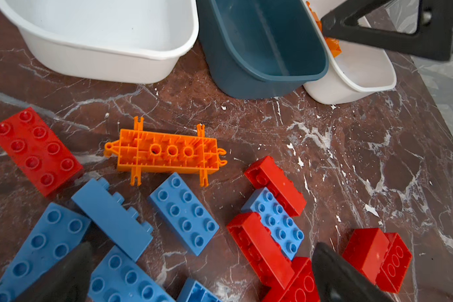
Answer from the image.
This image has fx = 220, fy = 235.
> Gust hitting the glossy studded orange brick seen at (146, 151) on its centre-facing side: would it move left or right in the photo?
left
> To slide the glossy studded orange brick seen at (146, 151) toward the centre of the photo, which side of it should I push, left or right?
left
